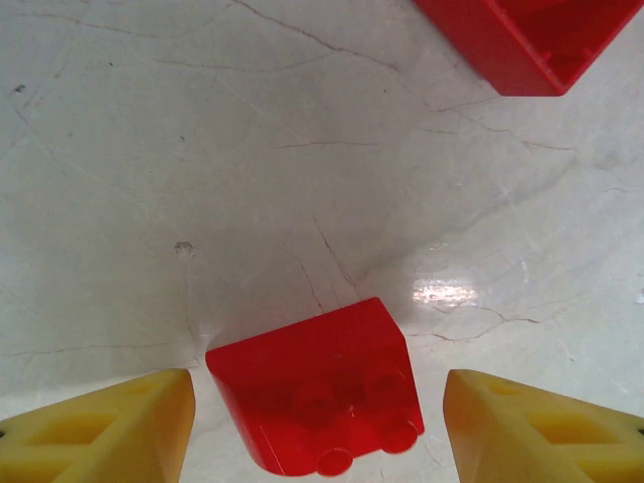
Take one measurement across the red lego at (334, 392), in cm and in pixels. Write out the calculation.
Real size: about 4.4 cm
Opposite edges: (237, 424), (410, 368)
Apparent size = sqrt((410 - 237)^2 + (424 - 368)^2) = 182 px
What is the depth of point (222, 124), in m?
0.084
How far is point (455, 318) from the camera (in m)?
0.112
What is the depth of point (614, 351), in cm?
12.7
